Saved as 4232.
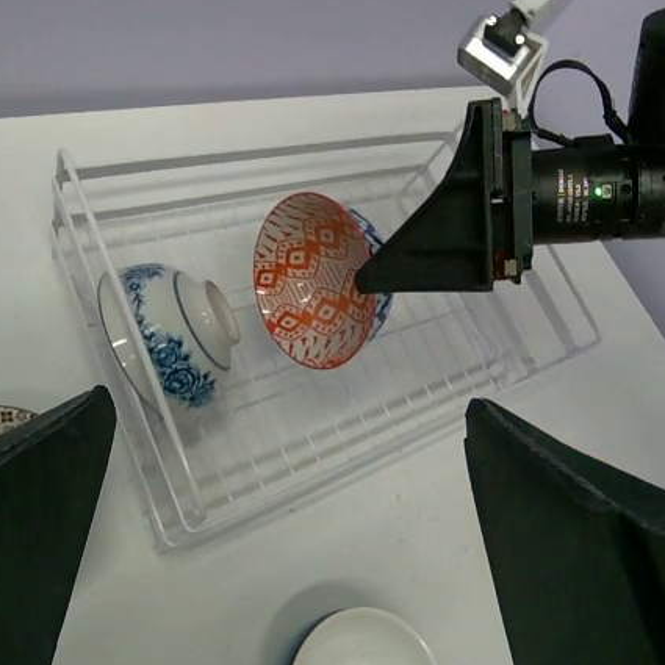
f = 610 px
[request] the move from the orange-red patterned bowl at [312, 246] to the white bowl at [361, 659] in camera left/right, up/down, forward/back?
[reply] 1.4 inches right, 11.6 inches down, 1.2 inches forward
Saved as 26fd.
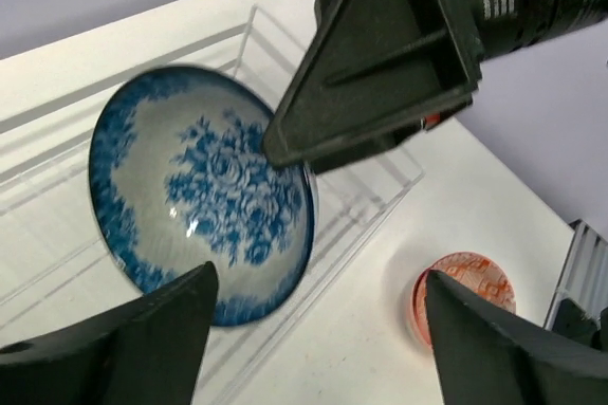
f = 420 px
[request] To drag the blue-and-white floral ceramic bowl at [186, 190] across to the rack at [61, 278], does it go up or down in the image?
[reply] Down
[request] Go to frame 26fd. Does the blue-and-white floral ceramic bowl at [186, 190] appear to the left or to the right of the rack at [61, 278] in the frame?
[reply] Right
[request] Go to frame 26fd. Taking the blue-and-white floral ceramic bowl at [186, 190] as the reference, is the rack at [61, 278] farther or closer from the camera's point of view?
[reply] Farther
